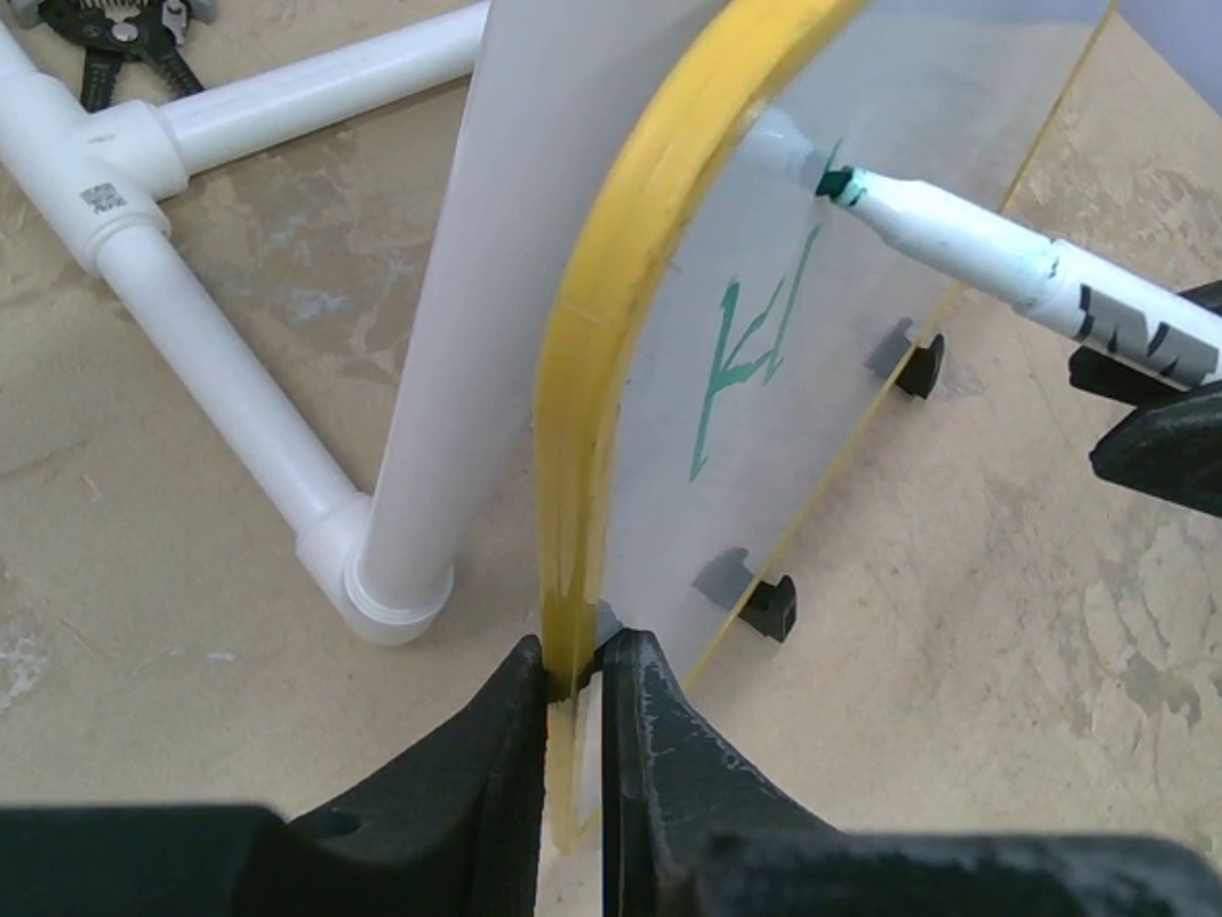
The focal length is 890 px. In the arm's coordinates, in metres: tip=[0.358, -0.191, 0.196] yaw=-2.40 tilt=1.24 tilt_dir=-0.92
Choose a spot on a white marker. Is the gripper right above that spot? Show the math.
White marker: pixel (1058, 283)
Spot straight below the gripper: (467, 759)
Gap right in the image ~ 0.040 m
Gap up in the image ~ 0.032 m
Image right, in the arm's axes = (cos(yaw), sin(yaw)) = (cos(-2.40), sin(-2.40)) = (-0.737, -0.675)
Image up, in the arm's axes = (-sin(yaw), cos(yaw)) = (0.675, -0.737)
Move = gap right * image right + gap up * image up = 0.040 * (-0.737, -0.675) + 0.032 * (0.675, -0.737) = (-0.008, -0.051) m
Target = tip + move = (0.358, -0.191) + (-0.008, -0.051) = (0.350, -0.242) m
Distance to move = sqrt((-0.008)**2 + (-0.051)**2) = 0.052 m
Lined up (within 0.02 m)? 0.052 >= 0.02, so no
